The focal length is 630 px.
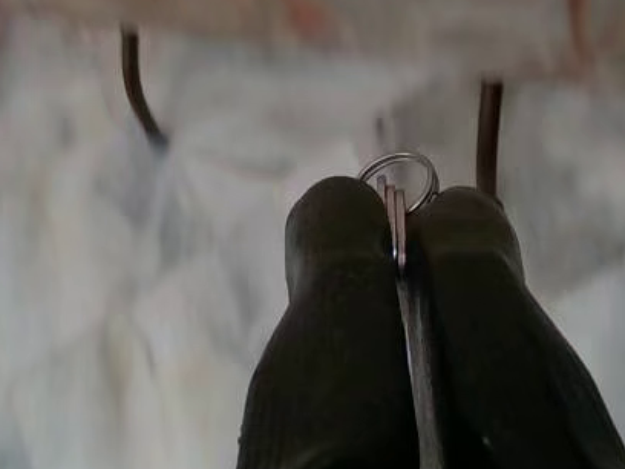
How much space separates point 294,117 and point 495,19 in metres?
0.459

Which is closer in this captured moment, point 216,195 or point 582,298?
point 582,298

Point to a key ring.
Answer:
[399,181]

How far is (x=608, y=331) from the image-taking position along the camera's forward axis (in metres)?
0.669

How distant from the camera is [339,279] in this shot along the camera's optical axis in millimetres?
72

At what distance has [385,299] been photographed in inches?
2.79

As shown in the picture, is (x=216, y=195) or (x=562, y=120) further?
(x=216, y=195)

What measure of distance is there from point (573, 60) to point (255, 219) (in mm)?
494

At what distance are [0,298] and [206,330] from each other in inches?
13.76

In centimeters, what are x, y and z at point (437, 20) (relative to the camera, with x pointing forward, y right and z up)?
(45.4, 9.4, 16.2)

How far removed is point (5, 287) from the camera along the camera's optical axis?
953mm

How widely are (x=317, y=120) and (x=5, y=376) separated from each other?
1.872 ft

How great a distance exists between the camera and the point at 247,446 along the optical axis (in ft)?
0.203

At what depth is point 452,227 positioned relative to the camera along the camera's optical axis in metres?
0.085

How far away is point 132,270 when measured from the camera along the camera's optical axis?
0.882 m

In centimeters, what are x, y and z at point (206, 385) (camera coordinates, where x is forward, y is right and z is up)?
(81.0, -13.5, -19.1)

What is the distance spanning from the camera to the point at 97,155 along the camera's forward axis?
3.137 ft

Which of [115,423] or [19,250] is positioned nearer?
[115,423]
